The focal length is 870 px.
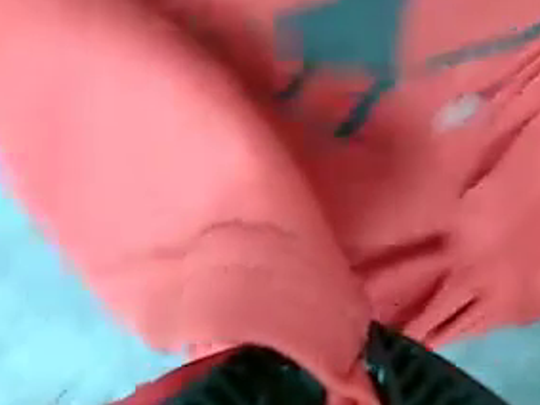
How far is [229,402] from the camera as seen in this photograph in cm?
11.0

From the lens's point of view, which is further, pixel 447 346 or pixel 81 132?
pixel 447 346

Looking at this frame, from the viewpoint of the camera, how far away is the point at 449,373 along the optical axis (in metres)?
0.111

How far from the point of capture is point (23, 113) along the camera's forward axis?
183mm

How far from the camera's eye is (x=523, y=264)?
0.672 feet

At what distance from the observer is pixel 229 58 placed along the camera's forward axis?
20.0 centimetres

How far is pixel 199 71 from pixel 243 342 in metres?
0.066

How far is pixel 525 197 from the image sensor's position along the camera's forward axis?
201 mm

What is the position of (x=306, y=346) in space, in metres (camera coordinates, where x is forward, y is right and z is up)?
(0.118, 0.005, -0.020)

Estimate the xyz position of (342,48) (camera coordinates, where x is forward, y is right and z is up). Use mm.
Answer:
(199, 17, 35)

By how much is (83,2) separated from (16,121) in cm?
2.8

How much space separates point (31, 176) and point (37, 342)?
0.073m

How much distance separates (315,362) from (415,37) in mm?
103

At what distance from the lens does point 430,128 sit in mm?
202

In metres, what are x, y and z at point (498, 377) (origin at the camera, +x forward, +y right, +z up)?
(0.237, 0.064, -0.049)

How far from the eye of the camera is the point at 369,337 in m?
0.126

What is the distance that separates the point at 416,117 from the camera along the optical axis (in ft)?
0.663

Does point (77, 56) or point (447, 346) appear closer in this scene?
point (77, 56)
